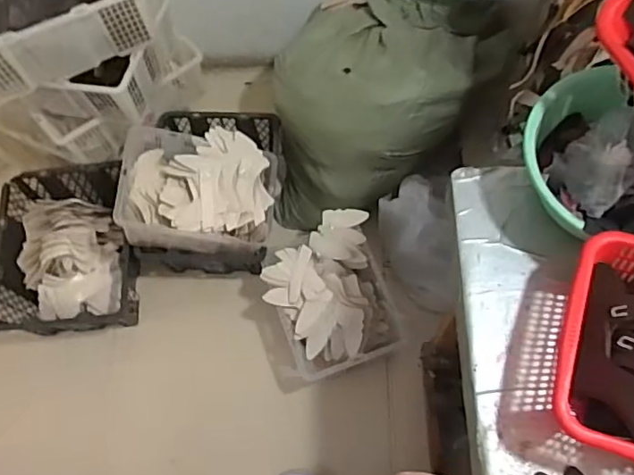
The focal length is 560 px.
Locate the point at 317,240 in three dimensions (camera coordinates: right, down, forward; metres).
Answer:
(0.005, 0.013, 1.523)

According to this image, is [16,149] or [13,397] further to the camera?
[16,149]

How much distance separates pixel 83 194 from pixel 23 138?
294 mm

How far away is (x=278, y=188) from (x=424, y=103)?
1.891 ft

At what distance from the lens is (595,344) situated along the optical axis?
0.777m

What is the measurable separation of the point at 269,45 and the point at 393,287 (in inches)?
37.42

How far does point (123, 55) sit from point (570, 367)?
1270 millimetres

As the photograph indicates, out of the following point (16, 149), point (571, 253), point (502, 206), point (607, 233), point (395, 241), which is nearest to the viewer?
point (607, 233)

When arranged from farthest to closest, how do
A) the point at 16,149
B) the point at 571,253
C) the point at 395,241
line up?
1. the point at 16,149
2. the point at 395,241
3. the point at 571,253

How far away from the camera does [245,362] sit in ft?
5.155

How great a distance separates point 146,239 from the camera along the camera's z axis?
150.9cm

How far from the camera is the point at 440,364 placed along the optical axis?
4.661 feet

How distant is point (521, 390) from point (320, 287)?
705 mm

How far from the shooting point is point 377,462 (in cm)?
144.8

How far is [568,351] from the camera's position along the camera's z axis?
704 millimetres

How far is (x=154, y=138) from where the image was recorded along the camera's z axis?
1649mm

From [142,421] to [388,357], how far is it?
28.09 inches

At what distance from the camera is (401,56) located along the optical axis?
1.487 m

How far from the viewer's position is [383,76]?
145.1 cm

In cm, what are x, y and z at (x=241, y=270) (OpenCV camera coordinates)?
(-21.6, 10.0, 163.7)

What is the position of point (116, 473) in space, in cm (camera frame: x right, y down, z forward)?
(-54.9, 65.3, 151.0)

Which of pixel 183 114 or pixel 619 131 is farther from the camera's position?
pixel 183 114

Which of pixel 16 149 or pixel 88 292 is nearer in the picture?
pixel 88 292
